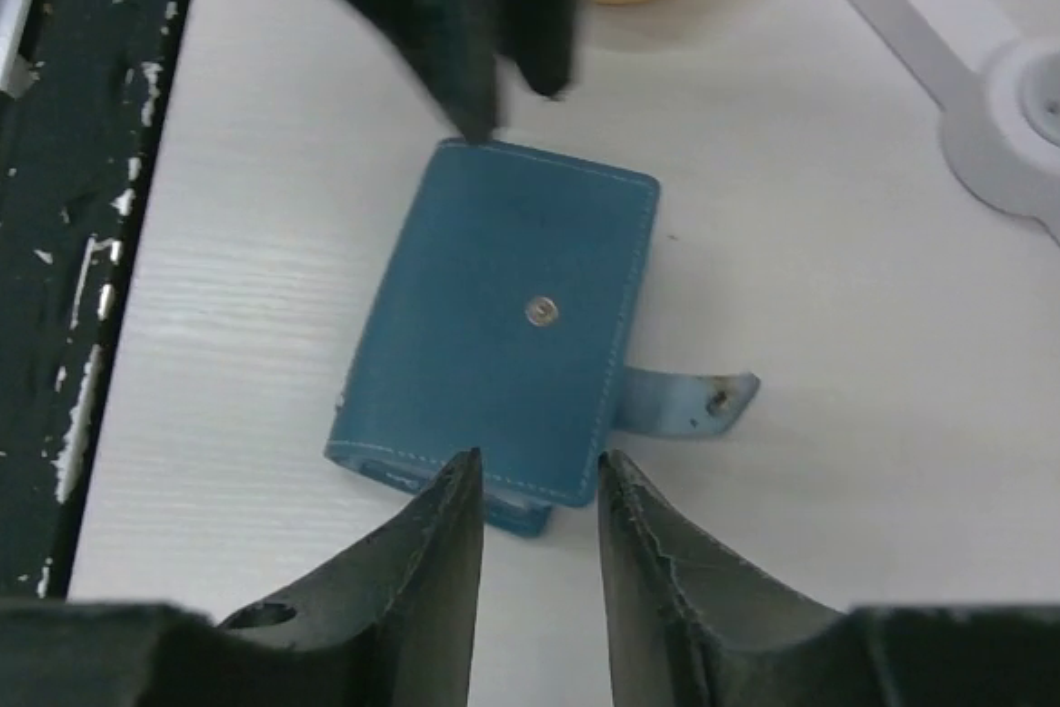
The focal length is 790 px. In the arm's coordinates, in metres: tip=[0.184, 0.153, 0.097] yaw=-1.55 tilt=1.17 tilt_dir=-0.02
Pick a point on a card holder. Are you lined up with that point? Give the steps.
Card holder: pixel (499, 347)
Going straight down, the gripper lands at: (513, 505)
Offset right in the image ≈ -0.005 m
Offset up in the image ≈ 0.045 m
Image right, in the arm's axes = (cos(yaw), sin(yaw)) = (cos(-1.55), sin(-1.55)) = (0.021, -1.000)
Image up, in the arm's axes = (-sin(yaw), cos(yaw)) = (1.000, 0.021)
Move = offset right × image right + offset up × image up = -0.005 × (0.021, -1.000) + 0.045 × (1.000, 0.021) = (0.045, 0.006) m
Target = tip + move = (0.184, 0.153) + (0.045, 0.006) = (0.229, 0.159) m
Distance to move = √(0.045² + 0.006²) = 0.045 m
Lined up (within 0.02 m)? 0.045 ≥ 0.02, so no
